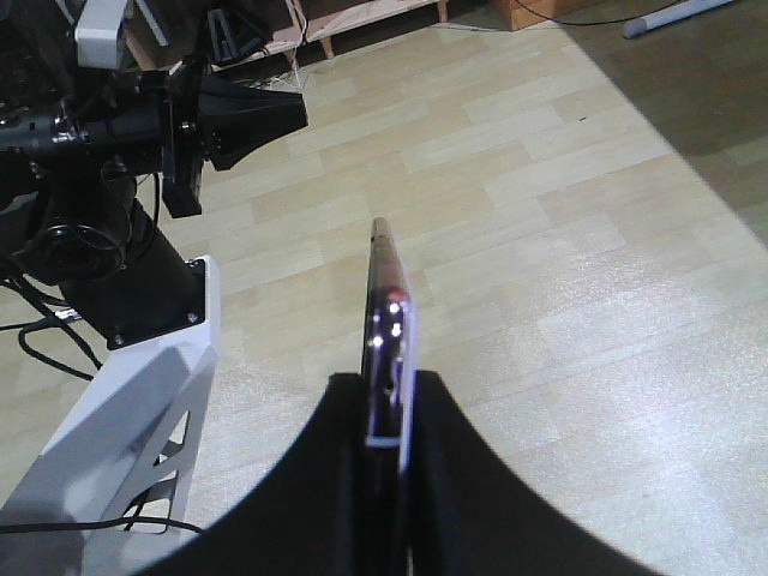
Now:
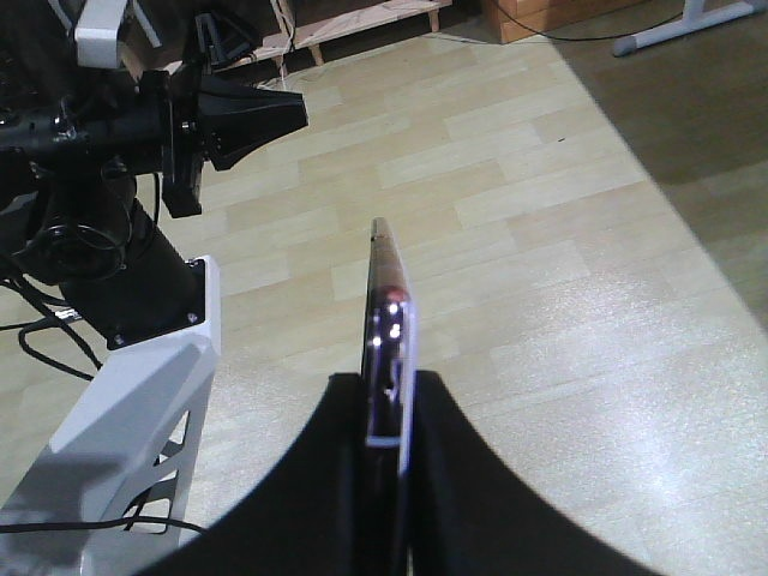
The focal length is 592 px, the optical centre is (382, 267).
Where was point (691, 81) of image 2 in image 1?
[704, 58]
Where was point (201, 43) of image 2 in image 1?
[213, 39]
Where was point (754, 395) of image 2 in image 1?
out of view
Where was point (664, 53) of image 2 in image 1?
[673, 33]
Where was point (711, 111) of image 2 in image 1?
[726, 85]
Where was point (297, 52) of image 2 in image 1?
[308, 45]
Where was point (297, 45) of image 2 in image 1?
[308, 38]
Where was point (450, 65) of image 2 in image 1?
[463, 53]
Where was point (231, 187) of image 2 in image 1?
[254, 179]
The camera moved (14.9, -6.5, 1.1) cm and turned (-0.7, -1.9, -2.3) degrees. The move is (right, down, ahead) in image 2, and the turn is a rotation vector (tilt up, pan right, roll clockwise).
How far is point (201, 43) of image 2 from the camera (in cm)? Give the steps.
Same point in image 1: (213, 39)
Lens distortion: small
Without the rotation = (213, 39) rotated by (0.7, 1.9, 2.3) degrees = (243, 26)
Parallax in x = 243 - 201 = 42 px
Pixels from centre = 243 - 382 = -139 px
Depth = (focal length * move right - pixels from centre * move ahead) / parallax = (592 * 14.9 - (-139) * 1.1) / 42 = (8820.8 - (-152.9)) / 42 = 8973.7 / 42 = 213.7 cm
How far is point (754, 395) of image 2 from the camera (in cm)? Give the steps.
Same point in image 1: out of view, so can't triangulate
Depth: about 115.2 cm
